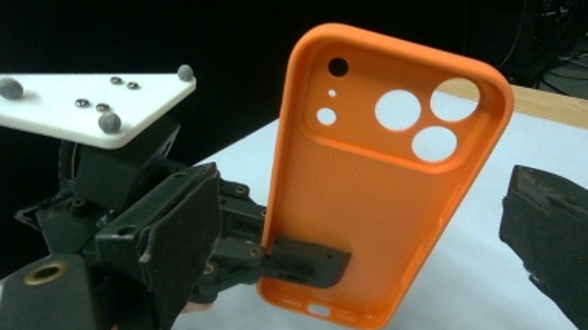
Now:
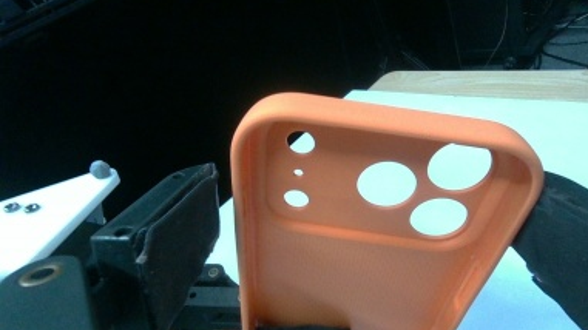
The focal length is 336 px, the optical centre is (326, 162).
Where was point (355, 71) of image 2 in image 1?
hidden
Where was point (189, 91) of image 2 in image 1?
[193, 38]
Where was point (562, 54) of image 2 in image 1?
[559, 86]
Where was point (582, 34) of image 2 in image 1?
[581, 71]
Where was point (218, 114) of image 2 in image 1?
[218, 68]
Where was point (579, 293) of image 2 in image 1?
on the gripper
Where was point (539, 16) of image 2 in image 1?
[547, 44]
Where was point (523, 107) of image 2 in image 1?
[521, 120]
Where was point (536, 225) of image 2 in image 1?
on the gripper
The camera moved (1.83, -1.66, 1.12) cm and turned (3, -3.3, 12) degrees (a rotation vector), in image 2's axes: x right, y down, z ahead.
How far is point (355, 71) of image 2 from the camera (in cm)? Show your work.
Same point in image 1: hidden, so can't triangulate
Depth by eye ≈ 150.0 cm
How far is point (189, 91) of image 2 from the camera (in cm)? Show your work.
Same point in image 1: (193, 38)
Lens distortion: small
Without the rotation = (193, 38) rotated by (-3, 3.3, -12) degrees = (197, 87)
Parallax in x = 197 − 189 = 8 px, too small to triangulate
Depth by eye ≈ 95.2 cm
